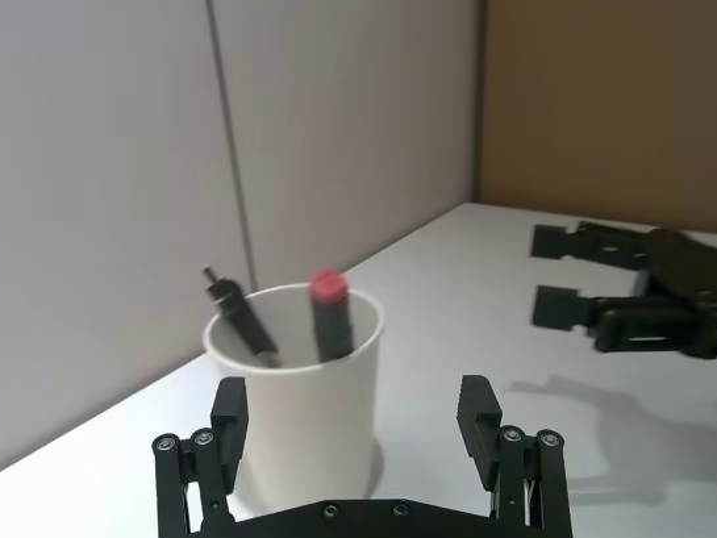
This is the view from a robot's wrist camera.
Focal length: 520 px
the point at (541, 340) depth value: 44cm.
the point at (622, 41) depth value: 63cm.
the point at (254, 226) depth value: 48cm.
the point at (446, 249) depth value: 65cm.
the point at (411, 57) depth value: 62cm.
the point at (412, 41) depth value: 62cm.
